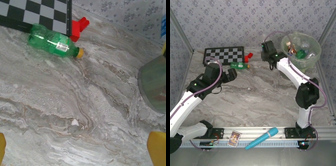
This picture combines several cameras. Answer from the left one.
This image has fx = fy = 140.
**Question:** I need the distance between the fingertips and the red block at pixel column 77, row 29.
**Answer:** 0.423 m in a straight line.

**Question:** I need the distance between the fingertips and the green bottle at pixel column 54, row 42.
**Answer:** 0.318 m in a straight line.

